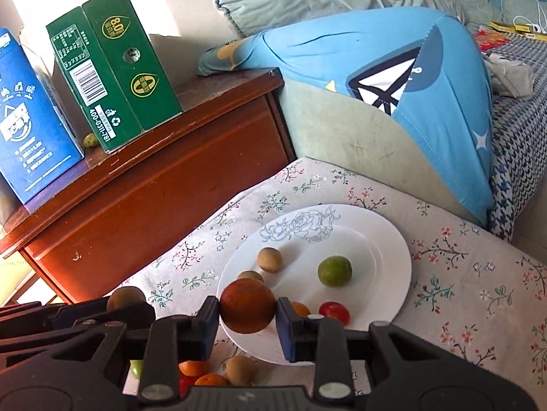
Straight-line distance, the white plate at pixel (383, 252) to the blue carton at pixel (21, 122): 52.4 cm.
The z-distance from the camera to the blue carton at pixel (21, 122) is 34.6 cm.
The real width of the green fruit at pixel (335, 271) is roughly 3.3 cm.
Of the wooden cabinet at pixel (153, 187) and the green fruit at pixel (335, 271), the camera is farther from the wooden cabinet.
